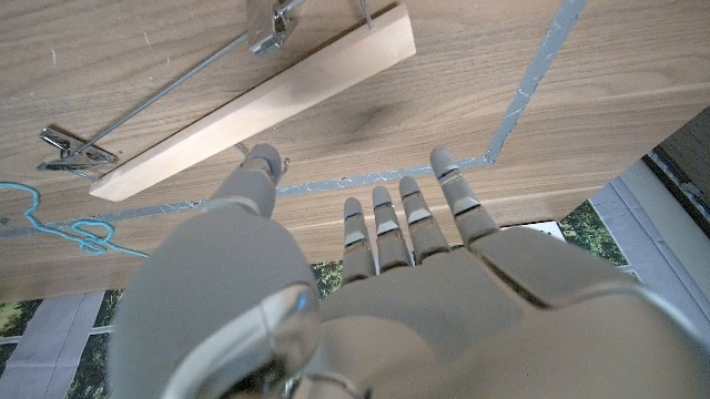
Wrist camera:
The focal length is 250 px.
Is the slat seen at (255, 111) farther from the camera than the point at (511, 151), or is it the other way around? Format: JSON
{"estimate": "point at (511, 151)"}
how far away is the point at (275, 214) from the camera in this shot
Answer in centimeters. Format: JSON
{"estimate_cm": 36.8}
